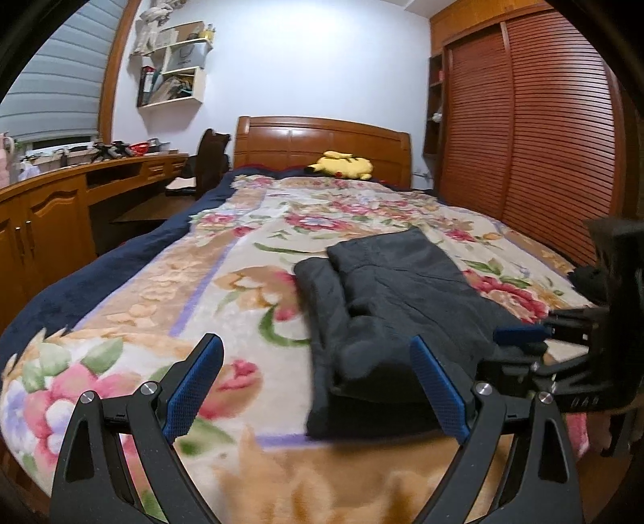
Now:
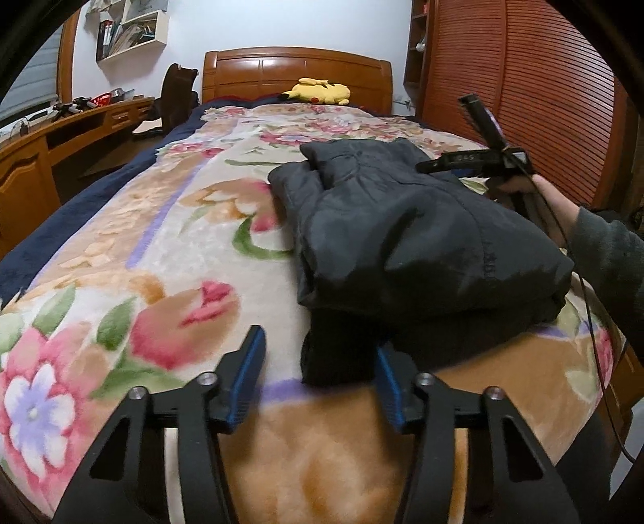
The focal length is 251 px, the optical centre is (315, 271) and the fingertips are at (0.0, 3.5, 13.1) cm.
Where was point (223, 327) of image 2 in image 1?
[249, 395]
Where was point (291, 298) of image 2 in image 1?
[302, 379]
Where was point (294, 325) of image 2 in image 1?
[302, 398]
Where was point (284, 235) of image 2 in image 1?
[300, 325]
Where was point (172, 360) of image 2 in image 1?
[211, 413]
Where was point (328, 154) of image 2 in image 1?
[349, 264]
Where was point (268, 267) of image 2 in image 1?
[286, 353]
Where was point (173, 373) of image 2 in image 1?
[211, 422]
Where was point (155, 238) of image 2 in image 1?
[194, 314]
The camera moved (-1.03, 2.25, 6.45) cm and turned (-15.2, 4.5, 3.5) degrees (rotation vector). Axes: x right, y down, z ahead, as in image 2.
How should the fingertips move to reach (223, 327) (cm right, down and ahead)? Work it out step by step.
Same point in image 1: (249, 395)
Lens distortion: too large to triangulate
Depth by eye ≈ 14.6 cm
Right of the camera ≈ -5.7 cm
Down from the camera ≈ 3.4 cm
Offset = (right, down, depth) - fingertips = (-5.7, 3.4, 14.6) - (0.0, 3.5, 13.1) = (-5.7, -0.1, 1.5) cm
Between the fingers? no
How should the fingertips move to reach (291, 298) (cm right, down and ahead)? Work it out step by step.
Same point in image 1: (302, 379)
Lens distortion: too large to triangulate
Depth by eye ≈ 17.3 cm
Right of the camera = (x - centre x) × depth / focal length = (291 - 315) × 17.3 / 251 = -1.7 cm
Down from the camera = (y - centre y) × depth / focal length = (298 - 271) × 17.3 / 251 = 1.9 cm
Offset = (right, down, depth) - fingertips = (-1.7, 1.9, 17.3) - (0.0, 3.5, 13.1) = (-1.7, -1.6, 4.2) cm
Between the fingers? no
